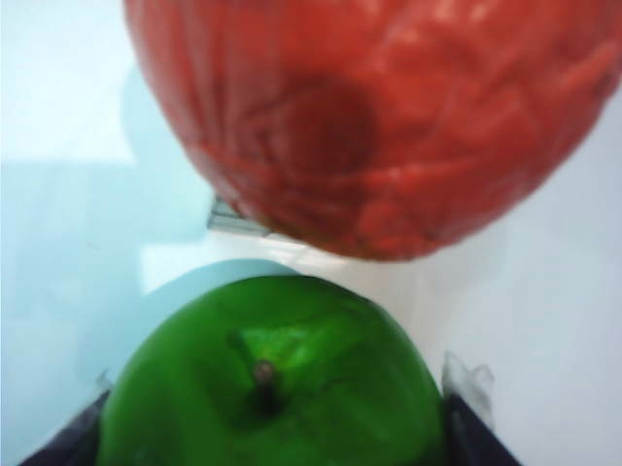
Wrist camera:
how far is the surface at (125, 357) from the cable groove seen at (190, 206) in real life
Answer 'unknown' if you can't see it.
unknown

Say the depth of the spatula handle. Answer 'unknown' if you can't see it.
unknown

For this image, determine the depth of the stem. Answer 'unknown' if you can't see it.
It's roughly 4 in from the lens.

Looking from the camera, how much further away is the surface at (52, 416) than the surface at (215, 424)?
2 in farther.

